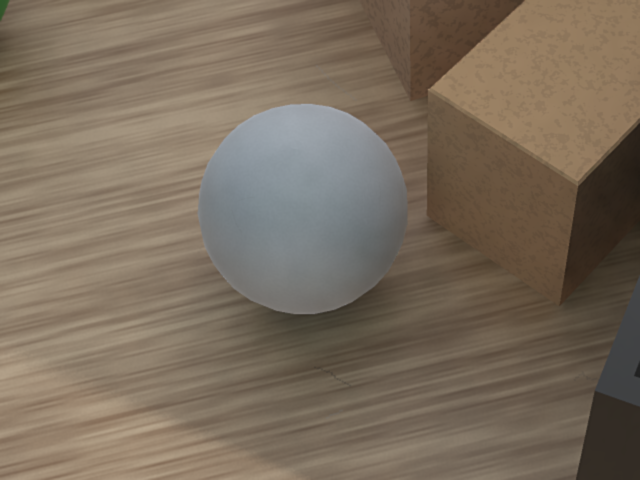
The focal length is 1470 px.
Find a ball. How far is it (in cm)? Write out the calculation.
Location: (303, 208)
Edges: (303, 104), (303, 313)
Apparent size = 313 − 104 = 209 px
Actual size ≈ 6.5 cm
Distance = focal length × actual size / apparent size = 1470 × 6.5 / 209 = 45.7 cm
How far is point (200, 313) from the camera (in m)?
0.487
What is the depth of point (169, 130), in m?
0.531
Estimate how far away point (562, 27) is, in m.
0.458
